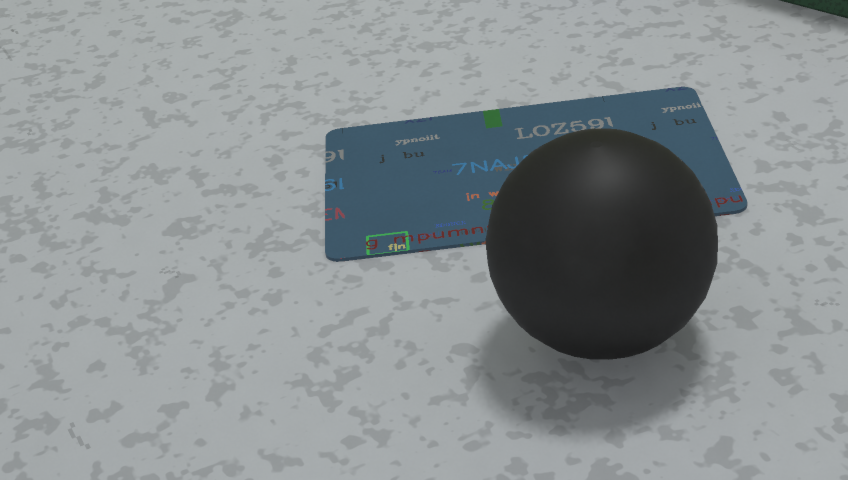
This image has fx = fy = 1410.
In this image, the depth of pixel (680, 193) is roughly 0.230 m.
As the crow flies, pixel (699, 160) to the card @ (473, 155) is 0.049 m.
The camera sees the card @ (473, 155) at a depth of 0.312 m.
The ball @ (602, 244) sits 0.224 m from the camera.
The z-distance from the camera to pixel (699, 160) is 0.300 m.
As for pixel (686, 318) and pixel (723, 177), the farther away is pixel (723, 177).
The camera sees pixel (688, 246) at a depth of 0.229 m.
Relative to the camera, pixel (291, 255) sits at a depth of 0.288 m.
